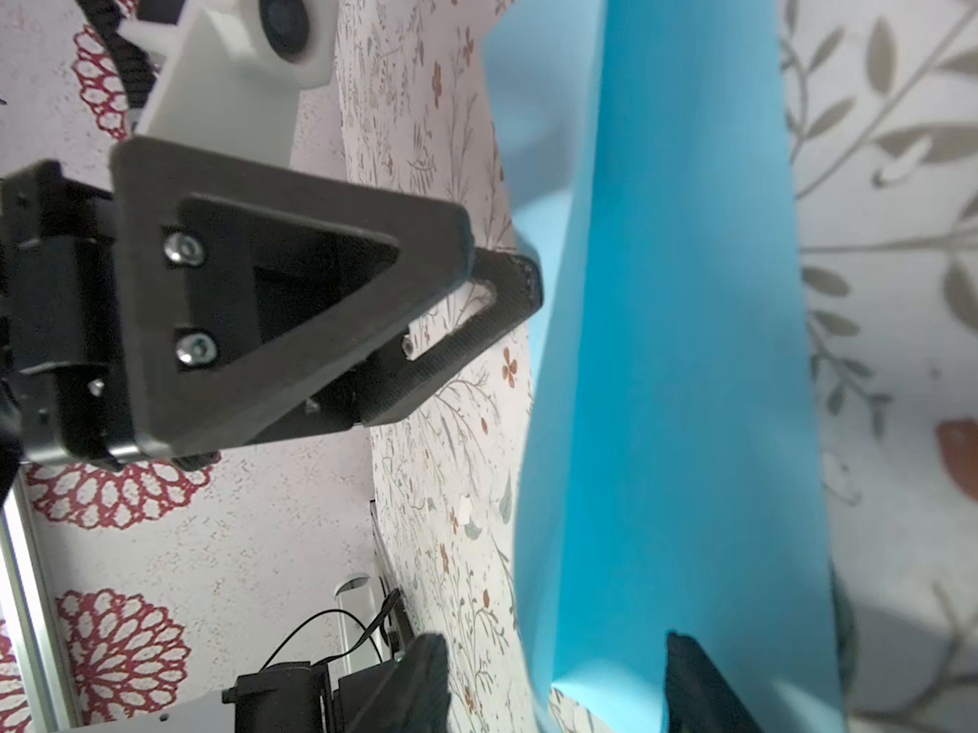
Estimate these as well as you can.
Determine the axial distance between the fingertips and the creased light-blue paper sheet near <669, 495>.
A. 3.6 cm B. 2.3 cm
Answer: B
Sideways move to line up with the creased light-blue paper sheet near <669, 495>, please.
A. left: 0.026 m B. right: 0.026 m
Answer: B
